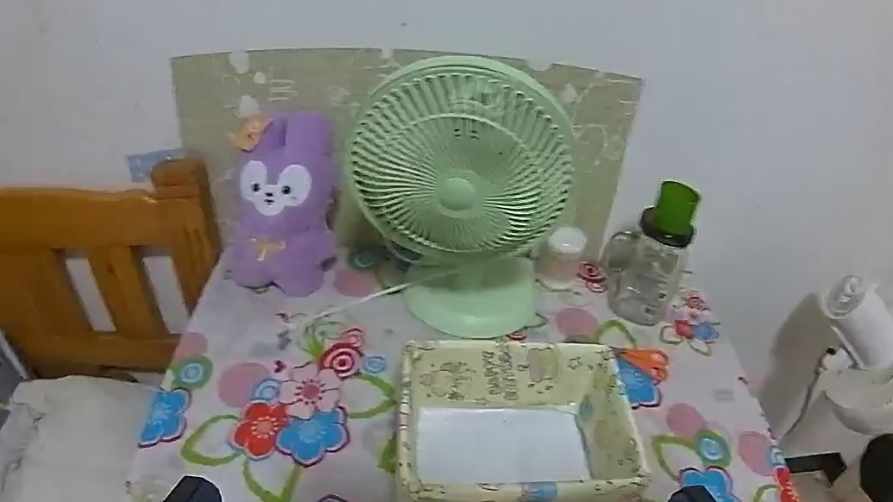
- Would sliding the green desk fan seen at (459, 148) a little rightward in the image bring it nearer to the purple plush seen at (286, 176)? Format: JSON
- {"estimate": "no"}
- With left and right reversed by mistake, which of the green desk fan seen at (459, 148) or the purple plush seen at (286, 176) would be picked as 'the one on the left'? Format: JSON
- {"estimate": "the green desk fan"}
